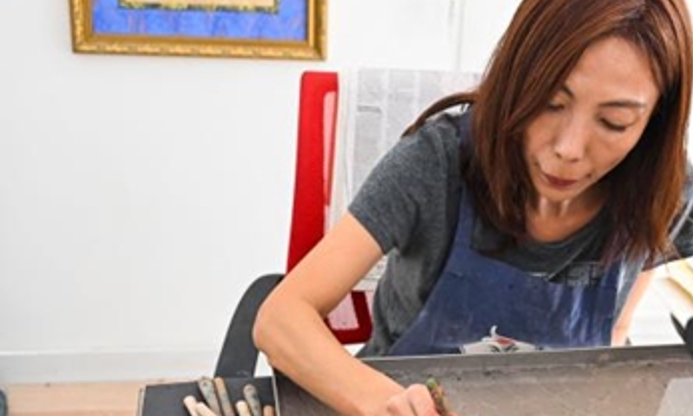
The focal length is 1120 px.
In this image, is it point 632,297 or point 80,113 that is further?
point 80,113

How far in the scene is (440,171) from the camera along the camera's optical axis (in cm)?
152

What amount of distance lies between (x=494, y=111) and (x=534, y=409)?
0.39 m

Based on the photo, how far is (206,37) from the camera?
2.46m

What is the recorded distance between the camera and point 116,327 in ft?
9.09

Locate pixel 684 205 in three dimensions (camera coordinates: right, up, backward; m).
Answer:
(0.50, 0.01, -1.61)

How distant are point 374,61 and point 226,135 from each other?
1.20 ft

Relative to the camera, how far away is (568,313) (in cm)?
161

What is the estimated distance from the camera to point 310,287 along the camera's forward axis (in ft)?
4.73

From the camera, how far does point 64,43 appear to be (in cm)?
245

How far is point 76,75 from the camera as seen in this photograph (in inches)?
97.7

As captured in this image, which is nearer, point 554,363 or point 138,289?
point 554,363

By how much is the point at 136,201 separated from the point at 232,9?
50cm

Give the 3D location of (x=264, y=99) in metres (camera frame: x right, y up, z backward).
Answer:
(-0.17, 0.24, -2.53)

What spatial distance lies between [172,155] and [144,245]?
23 centimetres

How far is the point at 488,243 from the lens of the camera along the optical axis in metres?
1.56

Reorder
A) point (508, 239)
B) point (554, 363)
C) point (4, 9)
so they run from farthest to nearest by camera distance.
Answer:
point (4, 9), point (508, 239), point (554, 363)

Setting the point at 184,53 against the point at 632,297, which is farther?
the point at 184,53

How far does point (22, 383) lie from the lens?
110 inches

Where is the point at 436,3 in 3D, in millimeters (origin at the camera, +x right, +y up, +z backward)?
(196, 443, -2441)

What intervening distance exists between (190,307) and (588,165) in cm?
157

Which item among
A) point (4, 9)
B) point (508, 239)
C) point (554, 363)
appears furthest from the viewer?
point (4, 9)

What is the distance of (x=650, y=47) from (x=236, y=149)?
4.61ft
